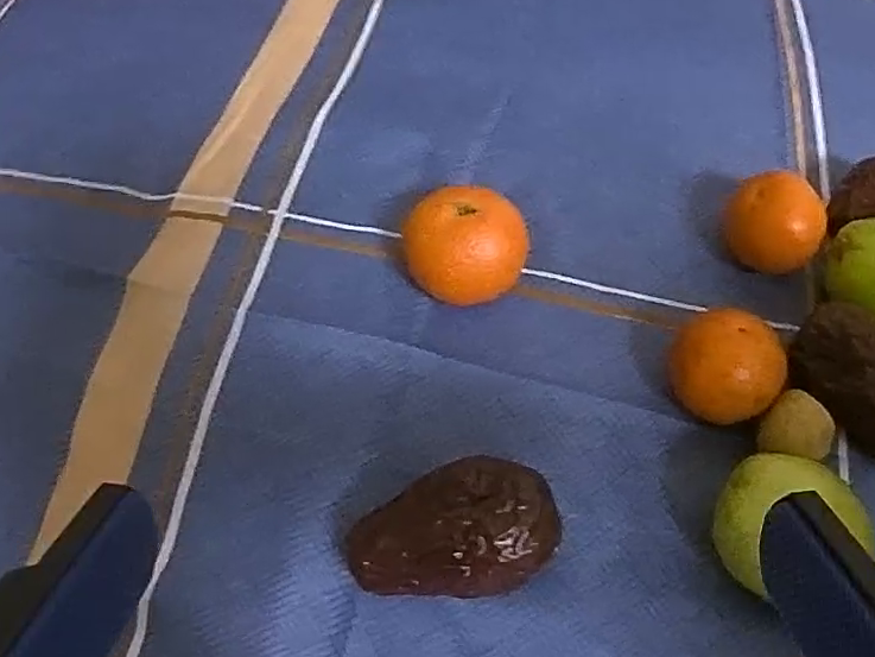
0.02 metres of clearance, enough for the orange @ (x=462, y=237)? Reply YES or NO. -> NO
